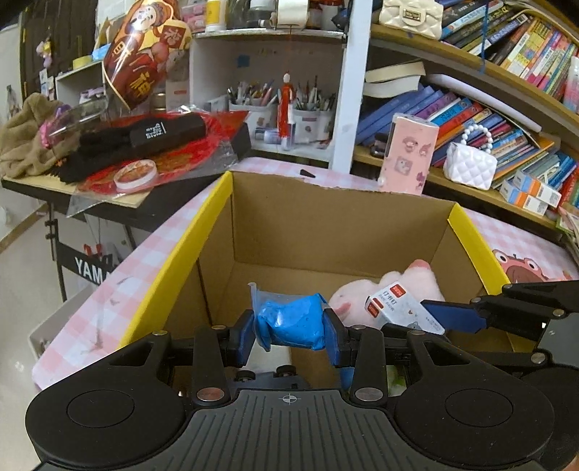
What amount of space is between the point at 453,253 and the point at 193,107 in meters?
0.64

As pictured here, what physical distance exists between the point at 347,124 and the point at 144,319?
0.51 metres

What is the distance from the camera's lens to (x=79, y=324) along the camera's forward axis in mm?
218

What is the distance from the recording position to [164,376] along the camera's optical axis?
0.238ft

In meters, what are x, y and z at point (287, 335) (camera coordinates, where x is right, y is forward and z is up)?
(-0.002, 0.133, -0.044)

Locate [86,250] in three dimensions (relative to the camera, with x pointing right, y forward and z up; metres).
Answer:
(-0.945, 0.985, -0.003)

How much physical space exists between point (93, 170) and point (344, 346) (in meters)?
0.58

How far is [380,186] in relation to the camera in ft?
1.50

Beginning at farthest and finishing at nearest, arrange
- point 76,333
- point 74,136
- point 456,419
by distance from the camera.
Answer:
point 74,136, point 76,333, point 456,419

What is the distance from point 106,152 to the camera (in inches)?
17.52

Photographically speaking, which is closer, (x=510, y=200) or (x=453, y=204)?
(x=453, y=204)

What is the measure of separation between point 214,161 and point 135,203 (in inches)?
6.28

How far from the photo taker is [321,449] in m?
0.04

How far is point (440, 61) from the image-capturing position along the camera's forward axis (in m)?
0.42

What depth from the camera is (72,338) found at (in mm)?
203

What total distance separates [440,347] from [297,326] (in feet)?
0.24

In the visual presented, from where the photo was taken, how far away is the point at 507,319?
12.1 cm

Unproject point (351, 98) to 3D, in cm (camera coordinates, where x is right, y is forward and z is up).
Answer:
(11.6, 45.5, 29.3)

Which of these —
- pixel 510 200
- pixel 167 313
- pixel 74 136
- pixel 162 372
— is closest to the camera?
pixel 162 372

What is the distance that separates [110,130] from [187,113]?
0.18 m

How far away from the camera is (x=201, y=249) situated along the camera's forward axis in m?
0.19

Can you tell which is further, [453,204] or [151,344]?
[453,204]

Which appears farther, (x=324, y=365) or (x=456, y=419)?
(x=324, y=365)
